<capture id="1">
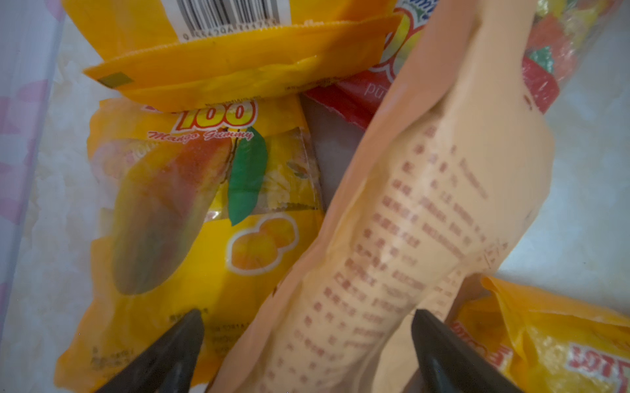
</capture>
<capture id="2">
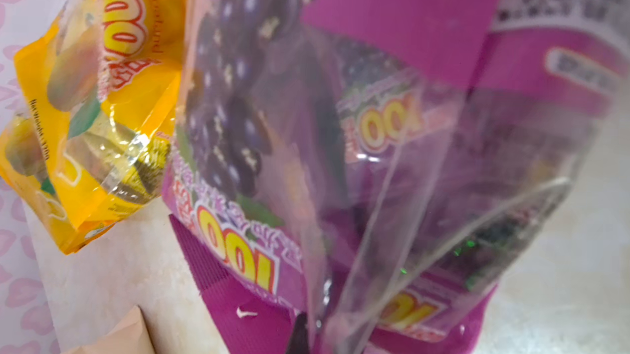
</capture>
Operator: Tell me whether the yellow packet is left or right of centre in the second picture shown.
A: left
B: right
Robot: A
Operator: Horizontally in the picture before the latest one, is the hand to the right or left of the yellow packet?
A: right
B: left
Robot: A
